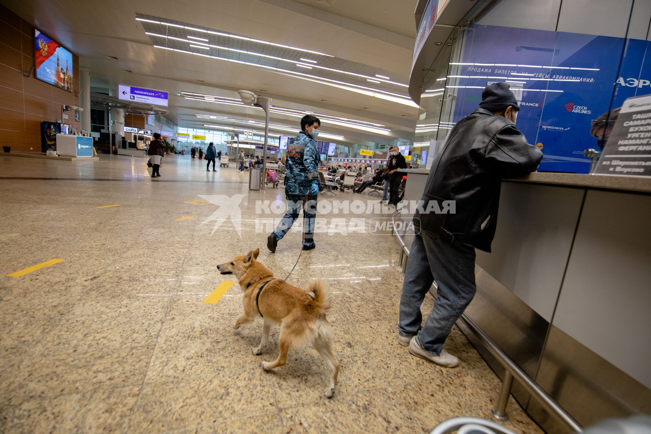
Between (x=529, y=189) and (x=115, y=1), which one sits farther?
(x=115, y=1)

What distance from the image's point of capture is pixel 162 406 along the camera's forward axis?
1.37 metres

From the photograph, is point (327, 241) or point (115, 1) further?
point (115, 1)

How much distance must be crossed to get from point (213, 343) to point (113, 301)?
1.01 meters

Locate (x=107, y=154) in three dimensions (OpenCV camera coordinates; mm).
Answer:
(-22354, -6429, 28344)

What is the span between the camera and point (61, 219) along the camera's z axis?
4117 millimetres

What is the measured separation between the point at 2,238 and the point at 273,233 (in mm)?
3053

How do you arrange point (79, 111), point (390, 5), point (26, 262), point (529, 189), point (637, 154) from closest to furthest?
point (637, 154)
point (529, 189)
point (26, 262)
point (390, 5)
point (79, 111)

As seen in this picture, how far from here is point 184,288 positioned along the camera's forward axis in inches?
100

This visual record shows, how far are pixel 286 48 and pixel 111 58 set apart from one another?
11980mm

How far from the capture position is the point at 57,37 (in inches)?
575

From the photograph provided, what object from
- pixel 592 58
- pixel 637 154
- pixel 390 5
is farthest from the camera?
pixel 390 5

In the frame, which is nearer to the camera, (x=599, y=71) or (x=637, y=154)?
(x=637, y=154)

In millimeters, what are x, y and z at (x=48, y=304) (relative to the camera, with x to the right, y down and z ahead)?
(-2076, 657, 2068)

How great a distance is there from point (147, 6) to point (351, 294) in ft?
41.7

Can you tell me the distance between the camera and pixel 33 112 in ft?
48.4

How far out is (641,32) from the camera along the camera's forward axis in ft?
13.0

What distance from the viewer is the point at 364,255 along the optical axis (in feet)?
13.5

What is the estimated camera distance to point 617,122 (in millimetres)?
1104

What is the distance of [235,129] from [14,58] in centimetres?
3652

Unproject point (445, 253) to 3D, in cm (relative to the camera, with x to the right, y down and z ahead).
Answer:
(76, 23, 175)

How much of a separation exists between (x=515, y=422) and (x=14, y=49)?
2138 centimetres

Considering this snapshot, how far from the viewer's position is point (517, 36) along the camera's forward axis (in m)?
4.39
